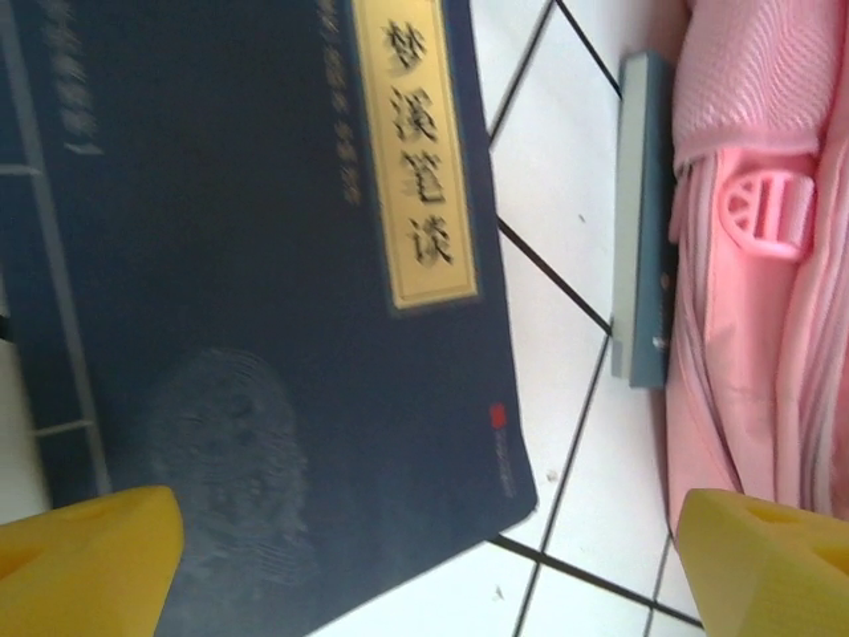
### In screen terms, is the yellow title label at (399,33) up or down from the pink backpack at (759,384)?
up

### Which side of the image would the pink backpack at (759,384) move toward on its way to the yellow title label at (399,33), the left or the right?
left

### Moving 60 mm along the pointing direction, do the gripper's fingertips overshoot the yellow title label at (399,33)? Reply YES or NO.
NO

